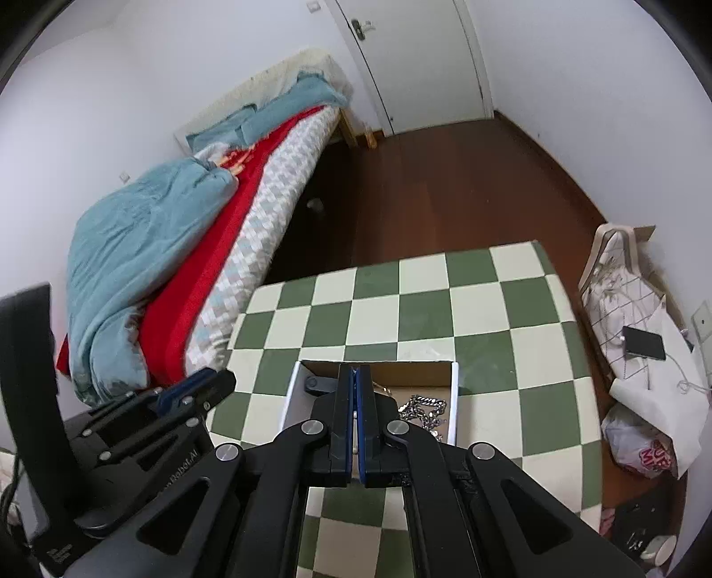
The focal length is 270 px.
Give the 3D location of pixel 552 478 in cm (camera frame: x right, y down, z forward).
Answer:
(21.0, 19.6, 18.0)

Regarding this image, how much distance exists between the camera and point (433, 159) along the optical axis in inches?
59.30

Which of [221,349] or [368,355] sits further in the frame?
[221,349]

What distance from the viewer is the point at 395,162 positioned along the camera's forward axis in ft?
5.36

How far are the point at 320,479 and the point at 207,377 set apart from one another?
12.4 cm

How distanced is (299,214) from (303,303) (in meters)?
1.26

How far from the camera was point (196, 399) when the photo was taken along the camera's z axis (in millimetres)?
126

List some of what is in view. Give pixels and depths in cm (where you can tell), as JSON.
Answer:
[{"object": "phone", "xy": [643, 342]}, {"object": "box", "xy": [454, 400], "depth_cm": 22.0}]

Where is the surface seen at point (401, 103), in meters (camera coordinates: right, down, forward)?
(0.353, -1.439, 1.750)

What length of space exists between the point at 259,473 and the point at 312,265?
1.21m

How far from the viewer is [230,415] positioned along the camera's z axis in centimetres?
37.3

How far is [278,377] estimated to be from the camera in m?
0.39

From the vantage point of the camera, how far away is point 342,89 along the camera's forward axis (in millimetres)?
1629

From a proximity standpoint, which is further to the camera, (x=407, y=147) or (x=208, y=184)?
(x=407, y=147)

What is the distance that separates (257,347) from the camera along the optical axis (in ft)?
1.46

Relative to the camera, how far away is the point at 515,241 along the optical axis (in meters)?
0.93

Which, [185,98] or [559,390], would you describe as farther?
[185,98]

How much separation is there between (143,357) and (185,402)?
1.740ft
